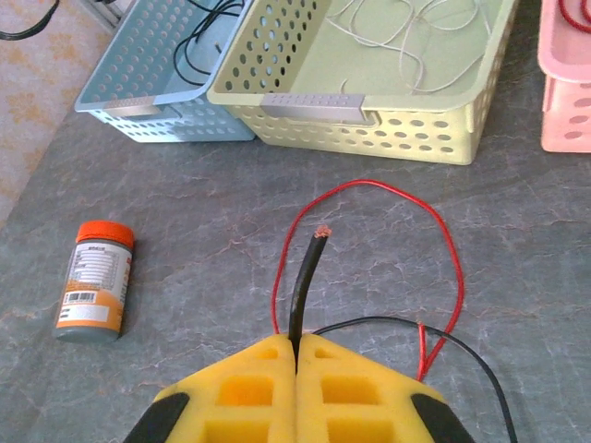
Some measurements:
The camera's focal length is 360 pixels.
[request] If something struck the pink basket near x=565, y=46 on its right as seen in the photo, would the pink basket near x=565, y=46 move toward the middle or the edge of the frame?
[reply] the middle
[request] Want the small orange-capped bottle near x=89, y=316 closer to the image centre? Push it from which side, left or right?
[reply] left
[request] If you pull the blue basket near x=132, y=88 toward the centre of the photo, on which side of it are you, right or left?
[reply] right
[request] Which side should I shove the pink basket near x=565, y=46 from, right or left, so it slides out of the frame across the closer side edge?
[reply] left
